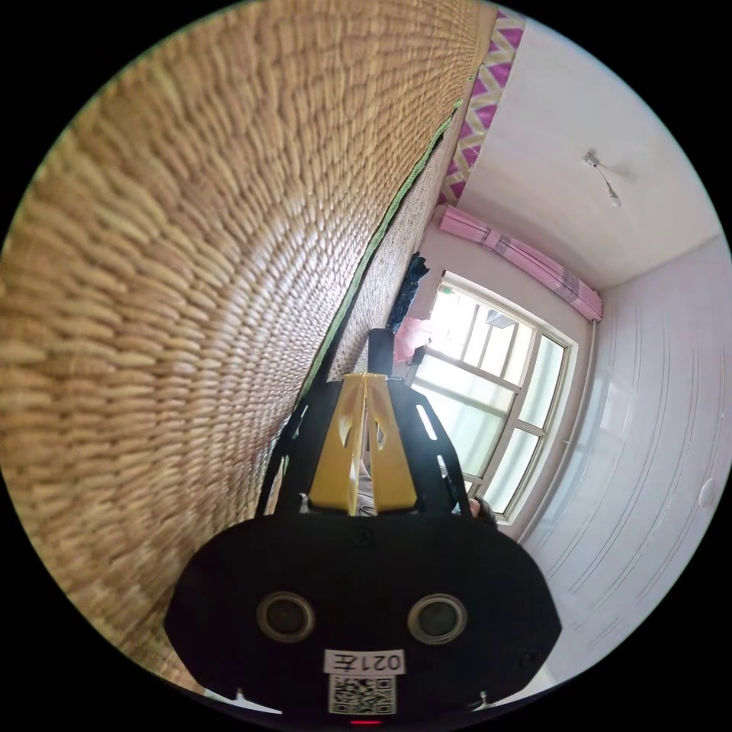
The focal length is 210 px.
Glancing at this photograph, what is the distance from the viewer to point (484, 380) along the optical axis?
2.072 meters

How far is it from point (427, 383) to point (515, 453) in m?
1.363

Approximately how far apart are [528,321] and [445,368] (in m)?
1.148

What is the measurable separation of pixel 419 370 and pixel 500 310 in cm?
110.2

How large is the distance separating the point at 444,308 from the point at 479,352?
596 millimetres

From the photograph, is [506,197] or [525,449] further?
[525,449]

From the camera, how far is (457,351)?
6.797 feet

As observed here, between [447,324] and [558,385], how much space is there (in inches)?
63.03

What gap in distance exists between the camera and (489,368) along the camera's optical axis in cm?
206.8

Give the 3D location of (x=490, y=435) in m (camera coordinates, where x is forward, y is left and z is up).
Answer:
(2.076, -1.307, -0.693)

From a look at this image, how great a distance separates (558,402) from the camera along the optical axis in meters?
1.934

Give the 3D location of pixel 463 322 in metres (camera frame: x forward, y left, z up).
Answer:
(2.067, -0.960, 0.509)

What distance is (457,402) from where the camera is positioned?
2.091 meters

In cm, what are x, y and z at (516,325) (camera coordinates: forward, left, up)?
(205.9, -163.4, 51.0)

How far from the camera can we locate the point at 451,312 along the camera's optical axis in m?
2.054

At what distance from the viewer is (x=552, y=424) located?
1.919m

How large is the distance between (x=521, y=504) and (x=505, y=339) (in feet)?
6.251

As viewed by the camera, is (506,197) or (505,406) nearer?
(506,197)

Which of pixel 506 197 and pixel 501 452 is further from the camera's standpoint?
pixel 501 452

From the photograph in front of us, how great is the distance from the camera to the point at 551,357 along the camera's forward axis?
2030mm

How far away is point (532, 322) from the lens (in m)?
1.984
